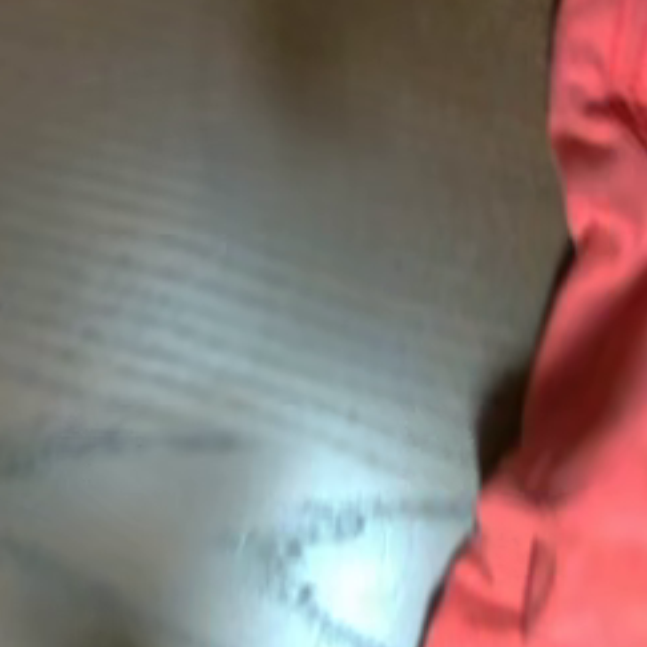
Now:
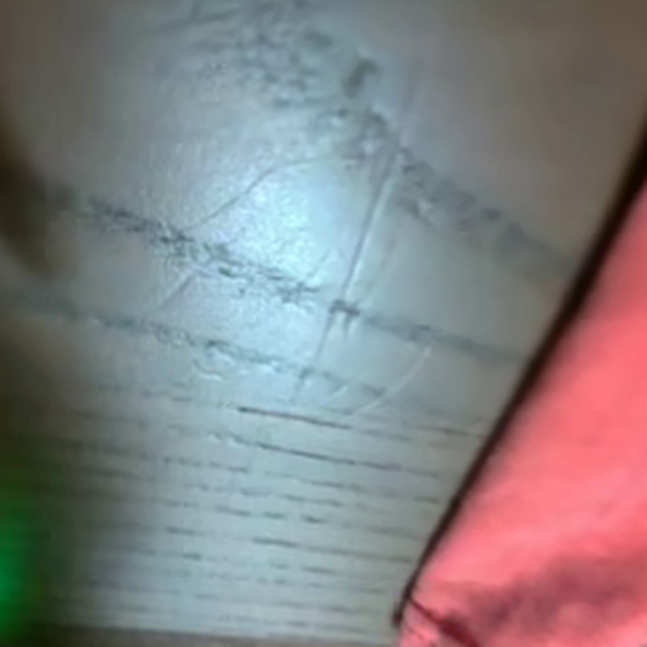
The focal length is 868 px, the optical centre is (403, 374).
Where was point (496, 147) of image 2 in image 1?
[368, 617]
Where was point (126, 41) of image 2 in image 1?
[218, 584]
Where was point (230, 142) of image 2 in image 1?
[257, 618]
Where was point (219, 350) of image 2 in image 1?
out of view
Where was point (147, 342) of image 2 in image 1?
out of view
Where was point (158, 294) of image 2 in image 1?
out of view
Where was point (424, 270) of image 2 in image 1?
out of view
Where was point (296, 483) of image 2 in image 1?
out of view
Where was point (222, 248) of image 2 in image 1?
out of view
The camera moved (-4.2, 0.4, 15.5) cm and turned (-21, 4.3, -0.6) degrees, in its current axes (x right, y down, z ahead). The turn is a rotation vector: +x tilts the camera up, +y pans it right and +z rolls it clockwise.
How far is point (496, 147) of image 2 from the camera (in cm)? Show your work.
Match in image 1: (368, 617)
Lens distortion: small
Without the rotation = (368, 617) rotated by (21, -4.3, 0.6) degrees = (303, 292)
Parallax in x = 303 - 496 = -193 px
Pixels from centre = 303 - 403 = -100 px
Depth = (focal length * move right - pixels from centre * move ahead) / parallax = (868 * (-4.2) - (-100) * 15.5) / (-193) = (-3645.6 - (-1550)) / (-193) = -2095.6 / (-193) = 10.9 cm
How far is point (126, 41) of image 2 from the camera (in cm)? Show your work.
Match in image 1: (218, 584)
Lens distortion: small
Without the rotation = (218, 584) rotated by (21, -4.3, 0.6) degrees = (152, 260)
Parallax in y = 260 - 41 = 219 px
Pixels from centre = 260 - 374 = -114 px
Depth = (focal length * move down - pixels from centre * move ahead) / parallax = (868 * 0.4 - (-114) * 15.5) / 219 = (347.2 - (-1767)) / 219 = 2114.2 / 219 = 9.7 cm
